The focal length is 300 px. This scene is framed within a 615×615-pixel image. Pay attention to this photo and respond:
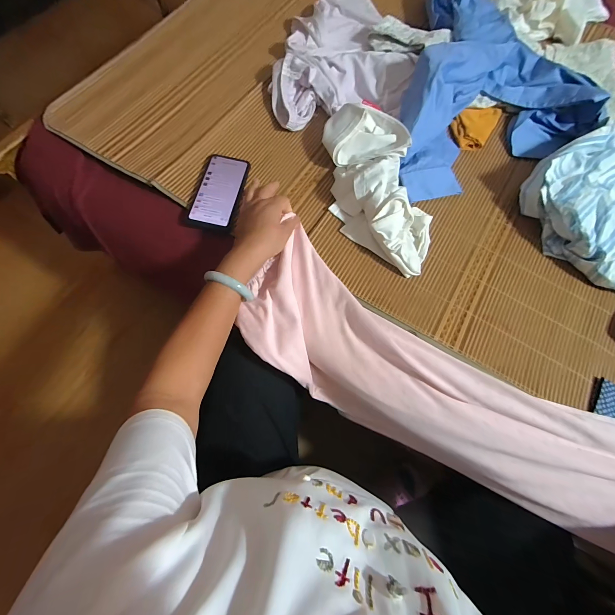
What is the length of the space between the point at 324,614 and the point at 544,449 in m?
0.382

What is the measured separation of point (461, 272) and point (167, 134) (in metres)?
0.616

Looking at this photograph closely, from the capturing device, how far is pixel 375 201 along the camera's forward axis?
1.608ft

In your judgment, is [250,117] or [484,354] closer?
[484,354]

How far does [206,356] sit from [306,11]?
2.901ft

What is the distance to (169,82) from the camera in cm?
63.7

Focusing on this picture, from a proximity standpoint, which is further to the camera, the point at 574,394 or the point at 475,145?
the point at 475,145

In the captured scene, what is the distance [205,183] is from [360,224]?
292mm

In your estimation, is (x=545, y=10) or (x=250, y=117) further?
(x=545, y=10)

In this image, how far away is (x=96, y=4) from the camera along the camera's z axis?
4.743 ft

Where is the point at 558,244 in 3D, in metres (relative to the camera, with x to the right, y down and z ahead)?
(0.455, -0.115, 0.539)

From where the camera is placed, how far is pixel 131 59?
64.6cm

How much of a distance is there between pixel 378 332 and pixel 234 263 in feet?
0.781

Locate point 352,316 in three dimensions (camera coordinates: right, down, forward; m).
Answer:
(0.072, 0.014, 0.471)

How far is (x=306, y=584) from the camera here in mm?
221

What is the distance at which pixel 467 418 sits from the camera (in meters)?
0.432

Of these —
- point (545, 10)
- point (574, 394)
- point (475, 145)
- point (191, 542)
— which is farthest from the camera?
point (545, 10)

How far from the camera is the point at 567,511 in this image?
0.414 meters

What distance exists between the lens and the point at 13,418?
0.827 m

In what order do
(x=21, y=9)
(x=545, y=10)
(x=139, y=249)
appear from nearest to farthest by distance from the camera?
(x=139, y=249) → (x=545, y=10) → (x=21, y=9)

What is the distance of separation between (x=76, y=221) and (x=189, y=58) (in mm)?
444

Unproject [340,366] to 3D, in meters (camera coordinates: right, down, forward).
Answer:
(0.052, 0.092, 0.461)

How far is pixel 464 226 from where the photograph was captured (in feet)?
1.829
